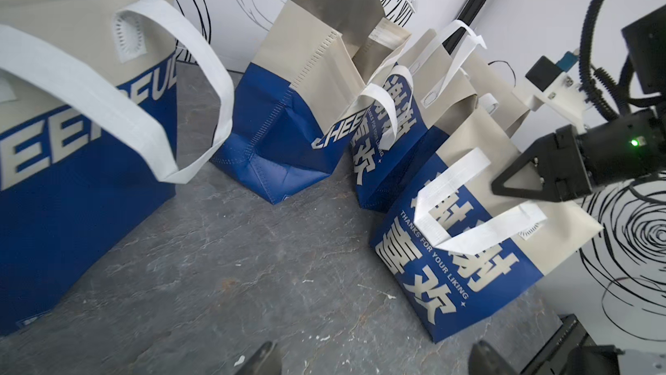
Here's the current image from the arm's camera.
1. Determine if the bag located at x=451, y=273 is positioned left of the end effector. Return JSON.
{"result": false}
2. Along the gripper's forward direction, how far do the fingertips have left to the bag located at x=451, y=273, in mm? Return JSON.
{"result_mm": 229}
